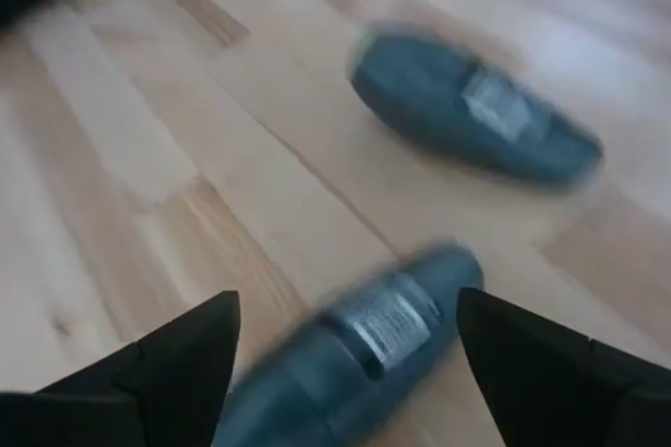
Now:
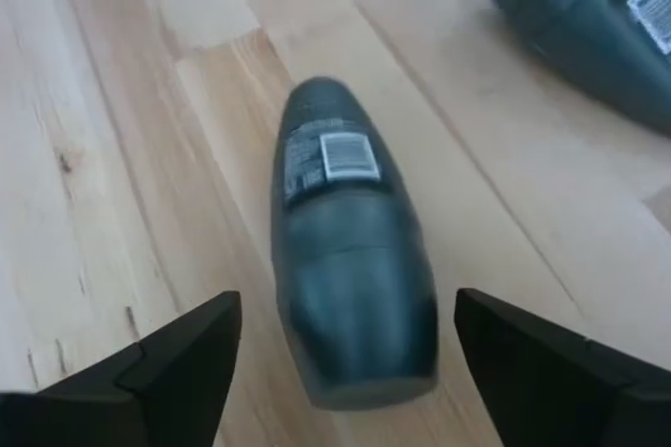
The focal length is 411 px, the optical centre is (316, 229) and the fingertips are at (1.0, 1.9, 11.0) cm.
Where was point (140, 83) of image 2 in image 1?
[112, 242]
